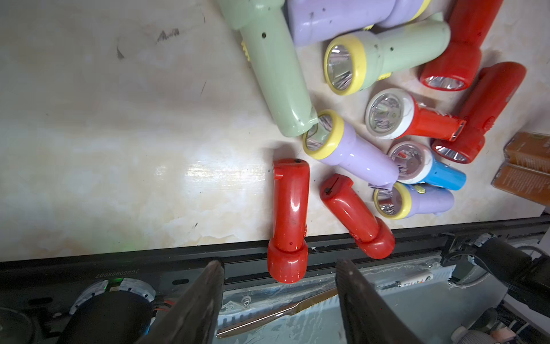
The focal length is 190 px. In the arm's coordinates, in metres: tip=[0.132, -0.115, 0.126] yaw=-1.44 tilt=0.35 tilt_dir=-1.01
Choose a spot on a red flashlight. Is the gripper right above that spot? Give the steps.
Red flashlight: pixel (290, 202)
Spot straight below the gripper: (242, 180)
Gap right in the picture ≈ 0.040 m
Gap up in the picture ≈ -0.012 m
Picture right, in the arm's axes = (cos(yaw), sin(yaw)) = (cos(-1.44), sin(-1.44)) = (0.130, -0.991)
Picture up, in the arm's axes = (-sin(yaw), cos(yaw)) = (0.991, 0.130)
Move = gap right · picture right + gap up · picture up = 0.040 · (0.130, -0.991) + (-0.012) · (0.991, 0.130) = (-0.007, -0.041) m
Goal = tip + move = (0.132, -0.115) + (-0.007, -0.041) = (0.125, -0.156) m
Distance to move = √((-0.007)² + (-0.041)²) = 0.042 m
Lined up (within 0.02 m)? 0.042 ≥ 0.02, so no
